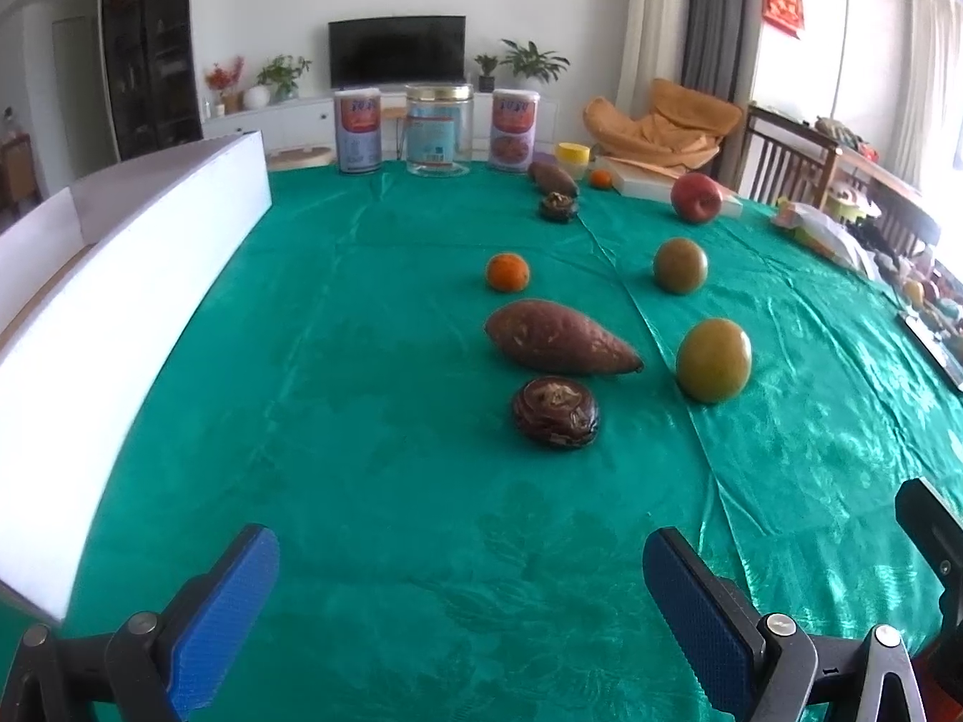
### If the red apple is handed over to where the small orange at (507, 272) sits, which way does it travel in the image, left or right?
Left.

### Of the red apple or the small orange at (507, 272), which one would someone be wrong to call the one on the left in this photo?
The red apple.

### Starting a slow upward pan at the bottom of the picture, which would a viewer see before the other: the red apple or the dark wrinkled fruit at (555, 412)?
The dark wrinkled fruit.

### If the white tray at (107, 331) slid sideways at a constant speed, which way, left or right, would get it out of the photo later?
Right.

